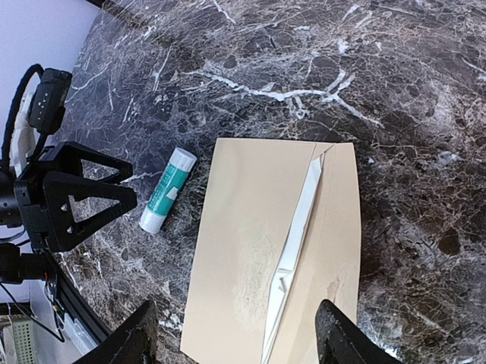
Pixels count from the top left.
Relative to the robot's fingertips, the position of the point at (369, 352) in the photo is lower.
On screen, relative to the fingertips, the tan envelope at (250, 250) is higher.
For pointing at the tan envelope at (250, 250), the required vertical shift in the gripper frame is down.
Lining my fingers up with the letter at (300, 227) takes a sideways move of 4.5 centimeters to the right.
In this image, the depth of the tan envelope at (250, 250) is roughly 20.0 centimeters.
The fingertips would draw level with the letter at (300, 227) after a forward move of 8.6 centimeters.
